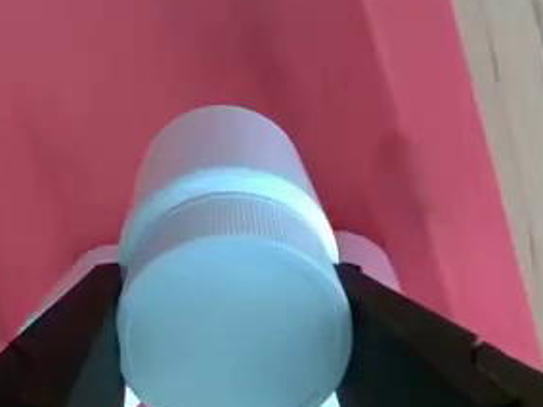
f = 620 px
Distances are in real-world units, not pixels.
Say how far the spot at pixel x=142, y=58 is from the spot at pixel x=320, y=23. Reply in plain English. Looks like 2.2 inches.
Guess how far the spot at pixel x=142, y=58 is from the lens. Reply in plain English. Its depth is about 7.8 inches.
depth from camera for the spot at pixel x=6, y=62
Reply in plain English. Roughly 7.9 inches.
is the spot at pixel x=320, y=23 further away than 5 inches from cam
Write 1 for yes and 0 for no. 1
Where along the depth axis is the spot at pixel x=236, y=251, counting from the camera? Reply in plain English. Maybe 3.5 inches.
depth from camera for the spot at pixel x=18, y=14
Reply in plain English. Roughly 7.7 inches from the viewpoint.
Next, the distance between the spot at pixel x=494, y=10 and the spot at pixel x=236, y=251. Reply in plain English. About 5.4 inches apart.
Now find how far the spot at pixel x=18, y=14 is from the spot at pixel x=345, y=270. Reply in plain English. It's about 5.9 inches.
